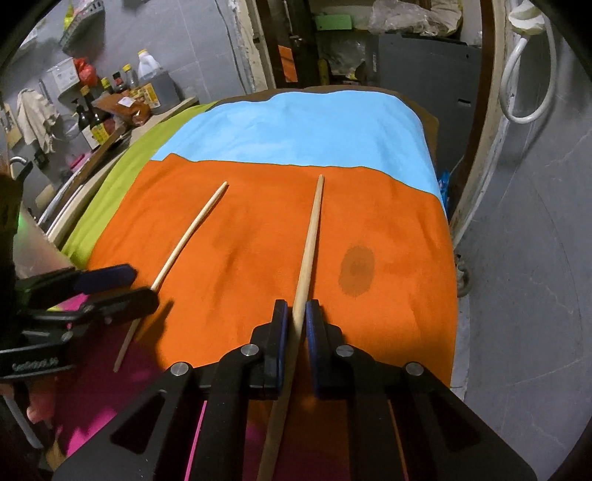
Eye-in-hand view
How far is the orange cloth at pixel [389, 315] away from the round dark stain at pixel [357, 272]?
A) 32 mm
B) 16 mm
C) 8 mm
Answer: A
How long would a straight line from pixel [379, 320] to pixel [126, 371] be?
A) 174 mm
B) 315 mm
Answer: A
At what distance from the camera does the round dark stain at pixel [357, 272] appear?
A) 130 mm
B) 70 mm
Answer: A
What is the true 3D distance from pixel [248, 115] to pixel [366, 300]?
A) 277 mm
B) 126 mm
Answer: A
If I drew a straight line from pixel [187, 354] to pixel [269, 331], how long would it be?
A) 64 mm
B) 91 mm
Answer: A
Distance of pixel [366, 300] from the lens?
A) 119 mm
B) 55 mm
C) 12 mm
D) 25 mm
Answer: A
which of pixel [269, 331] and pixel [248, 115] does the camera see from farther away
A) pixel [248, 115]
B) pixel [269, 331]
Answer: A
